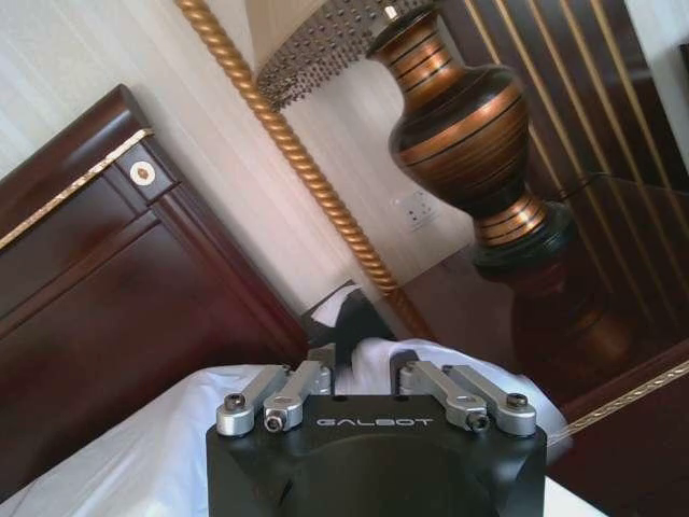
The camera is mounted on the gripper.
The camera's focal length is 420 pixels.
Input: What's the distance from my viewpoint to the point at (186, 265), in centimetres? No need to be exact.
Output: 84
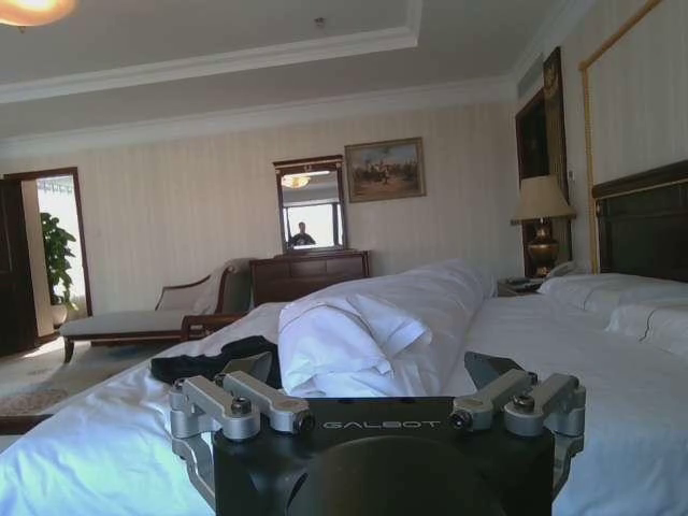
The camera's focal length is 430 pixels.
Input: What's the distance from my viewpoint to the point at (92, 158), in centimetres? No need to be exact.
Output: 473
